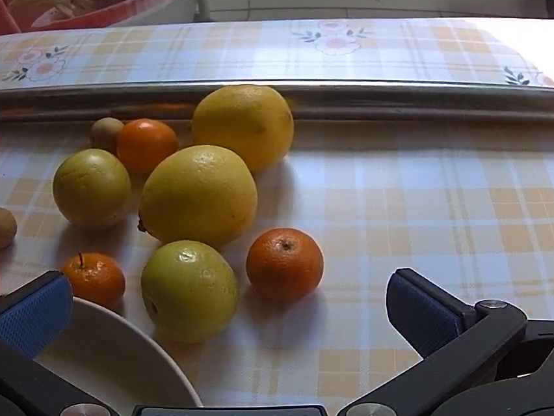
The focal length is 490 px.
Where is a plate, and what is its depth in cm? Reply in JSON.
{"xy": [105, 355], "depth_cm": 21.4}
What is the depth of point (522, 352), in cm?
7.5
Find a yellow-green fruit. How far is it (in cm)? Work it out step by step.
Position in the image: (199, 196)
Edges: (143, 189), (257, 201)
Apparent size = √((257 − 143)² + (201 − 189)²) = 115 px
Real size ≈ 5.9 cm
Depth = focal length × real size / apparent size = 490 × 5.9 / 115 = 25.1 cm
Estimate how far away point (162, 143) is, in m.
0.303
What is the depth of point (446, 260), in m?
0.242
